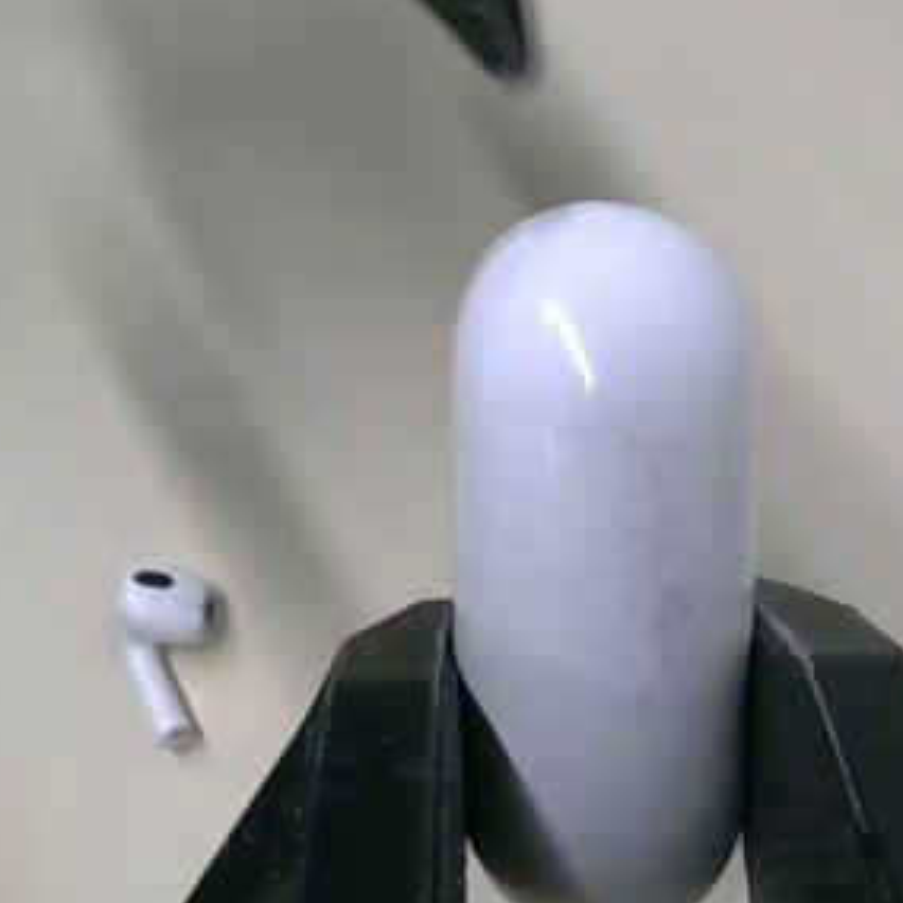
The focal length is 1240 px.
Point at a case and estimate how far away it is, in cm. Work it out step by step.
Location: (602, 538)
Edge pixels: (456, 569), (751, 569)
Span in pixels = 751 − 456 = 295 px
True span ≈ 2.0 cm
Depth = focal length × true span / span in pixels = 1240 × 2.0 / 295 = 8.4 cm
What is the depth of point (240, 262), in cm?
23.7
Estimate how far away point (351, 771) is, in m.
0.070
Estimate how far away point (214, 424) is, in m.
0.228
